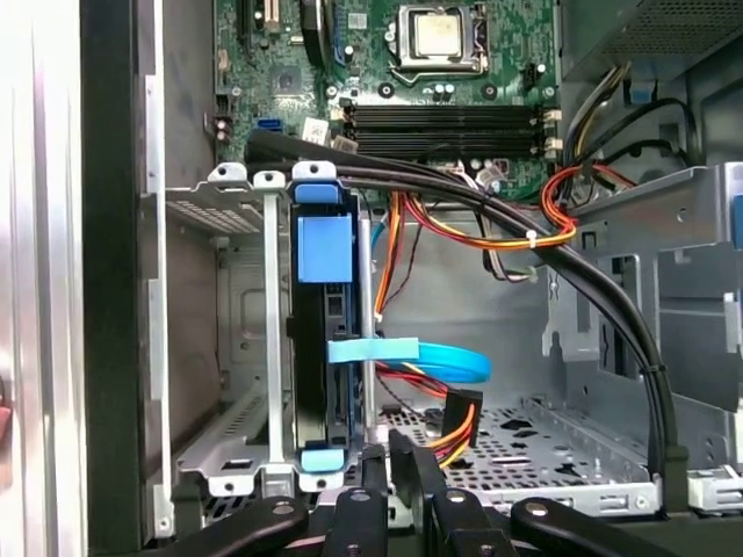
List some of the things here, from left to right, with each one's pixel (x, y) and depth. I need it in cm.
1. green motherboard: [261, 71], 32.2 cm
2. black RAM slot: [359, 117], 31.8 cm
3. black RAM slot: [445, 144], 32.2 cm
4. CPU processor: [446, 40], 32.5 cm
5. black power connector: [457, 402], 19.4 cm

